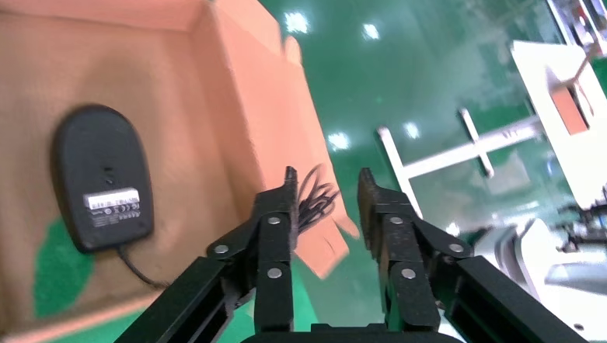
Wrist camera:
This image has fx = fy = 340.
### Report the depth value at pixel (157, 183). A rough figure will do.
approx. 306 millimetres

### How far is the mouse from where the picture was taken? A rough figure will do.
approx. 262 millimetres

### Camera distance of pixel (120, 261)? A rough figure will do.
approx. 271 millimetres

